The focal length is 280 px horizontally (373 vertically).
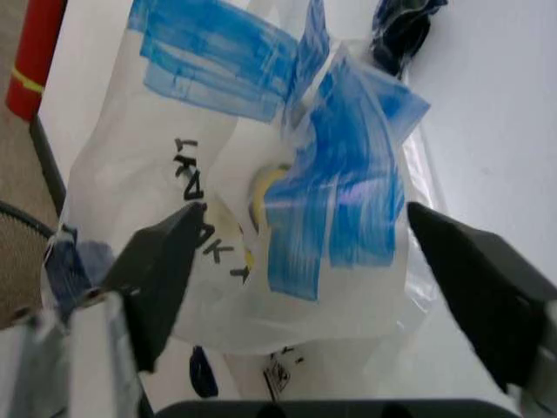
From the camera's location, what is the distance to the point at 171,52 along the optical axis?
0.16 meters

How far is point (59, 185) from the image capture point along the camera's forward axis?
690 mm

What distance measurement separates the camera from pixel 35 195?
675mm

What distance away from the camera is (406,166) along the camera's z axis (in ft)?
0.87

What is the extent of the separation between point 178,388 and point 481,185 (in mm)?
450

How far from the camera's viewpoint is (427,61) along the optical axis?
0.916 feet

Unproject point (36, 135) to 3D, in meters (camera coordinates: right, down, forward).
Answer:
(-0.662, -0.153, 0.776)

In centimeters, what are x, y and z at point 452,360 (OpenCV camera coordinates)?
(16.2, 10.4, 25.6)

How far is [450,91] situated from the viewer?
26.8 centimetres

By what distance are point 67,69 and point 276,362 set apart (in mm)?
757

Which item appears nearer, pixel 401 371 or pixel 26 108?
pixel 401 371

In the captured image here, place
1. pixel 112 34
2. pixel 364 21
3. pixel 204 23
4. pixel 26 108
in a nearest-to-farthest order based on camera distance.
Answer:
pixel 204 23 → pixel 364 21 → pixel 112 34 → pixel 26 108

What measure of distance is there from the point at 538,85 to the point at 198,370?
46.2 cm

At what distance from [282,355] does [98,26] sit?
669 millimetres

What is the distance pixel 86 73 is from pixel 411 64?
69.7 cm

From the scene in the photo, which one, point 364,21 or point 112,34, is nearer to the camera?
point 364,21

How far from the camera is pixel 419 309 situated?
0.25m

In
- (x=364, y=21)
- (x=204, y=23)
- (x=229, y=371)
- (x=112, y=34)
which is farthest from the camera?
(x=112, y=34)

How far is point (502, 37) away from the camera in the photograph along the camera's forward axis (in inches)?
9.82

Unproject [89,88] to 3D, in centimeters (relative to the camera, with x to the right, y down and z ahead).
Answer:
(-42.6, -20.7, 64.1)

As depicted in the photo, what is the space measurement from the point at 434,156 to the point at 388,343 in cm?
14.1

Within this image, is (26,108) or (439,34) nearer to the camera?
(439,34)

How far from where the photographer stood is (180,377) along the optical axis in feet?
1.45
